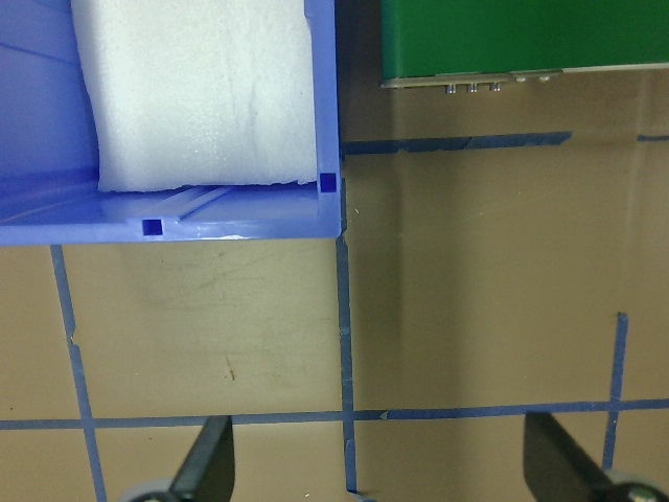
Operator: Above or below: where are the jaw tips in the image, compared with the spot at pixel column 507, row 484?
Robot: above
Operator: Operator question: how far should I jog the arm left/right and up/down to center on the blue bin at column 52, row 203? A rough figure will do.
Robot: 20 cm left, 7 cm up
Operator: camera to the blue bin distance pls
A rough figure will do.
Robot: 31 cm
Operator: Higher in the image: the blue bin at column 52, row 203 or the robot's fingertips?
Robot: the blue bin at column 52, row 203
